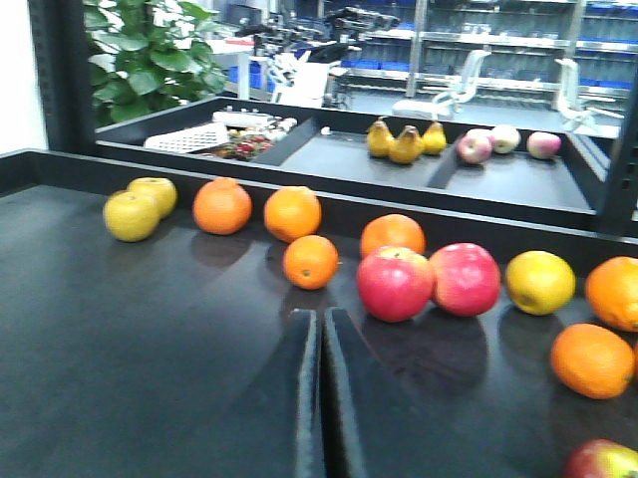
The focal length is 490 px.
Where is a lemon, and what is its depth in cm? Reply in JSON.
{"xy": [539, 278], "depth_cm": 63.6}
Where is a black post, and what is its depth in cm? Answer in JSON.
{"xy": [58, 32], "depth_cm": 96.3}
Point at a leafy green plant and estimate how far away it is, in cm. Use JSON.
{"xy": [152, 62], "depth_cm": 240.9}
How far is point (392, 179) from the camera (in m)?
1.208
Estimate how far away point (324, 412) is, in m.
0.110
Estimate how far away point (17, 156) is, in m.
0.996
